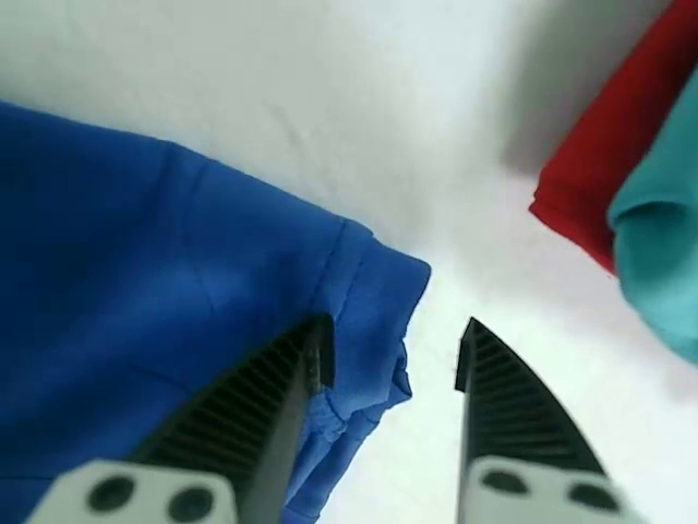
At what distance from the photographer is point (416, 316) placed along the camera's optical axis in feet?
0.487

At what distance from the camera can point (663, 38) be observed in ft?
0.342

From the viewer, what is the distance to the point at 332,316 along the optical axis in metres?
0.129

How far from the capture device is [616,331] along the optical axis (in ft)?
0.484

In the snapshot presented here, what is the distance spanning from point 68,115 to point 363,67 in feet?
0.255

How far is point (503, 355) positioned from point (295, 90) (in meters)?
0.081

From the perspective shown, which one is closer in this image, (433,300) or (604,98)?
(604,98)

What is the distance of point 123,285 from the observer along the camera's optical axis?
13.1cm

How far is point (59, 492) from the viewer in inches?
2.72

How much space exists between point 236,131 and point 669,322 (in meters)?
0.107

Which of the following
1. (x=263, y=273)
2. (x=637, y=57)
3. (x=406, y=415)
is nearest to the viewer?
(x=637, y=57)

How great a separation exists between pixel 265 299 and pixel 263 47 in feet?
0.208

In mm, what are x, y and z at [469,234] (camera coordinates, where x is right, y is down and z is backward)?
(30, -8, -137)

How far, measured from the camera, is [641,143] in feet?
0.343

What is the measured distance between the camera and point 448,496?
18.0 centimetres

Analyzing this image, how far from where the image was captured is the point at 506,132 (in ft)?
0.411

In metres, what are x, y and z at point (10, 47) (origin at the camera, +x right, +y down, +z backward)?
(-0.088, -0.054, -0.122)

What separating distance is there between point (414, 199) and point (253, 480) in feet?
0.267

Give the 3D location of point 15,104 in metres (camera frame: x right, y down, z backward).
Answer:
(-0.090, -0.041, -0.127)

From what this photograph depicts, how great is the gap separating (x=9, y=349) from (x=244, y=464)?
0.306 feet

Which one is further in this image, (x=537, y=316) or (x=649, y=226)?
(x=537, y=316)

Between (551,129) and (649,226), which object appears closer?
(649,226)

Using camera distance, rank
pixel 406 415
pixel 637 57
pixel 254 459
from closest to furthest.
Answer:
pixel 254 459, pixel 637 57, pixel 406 415
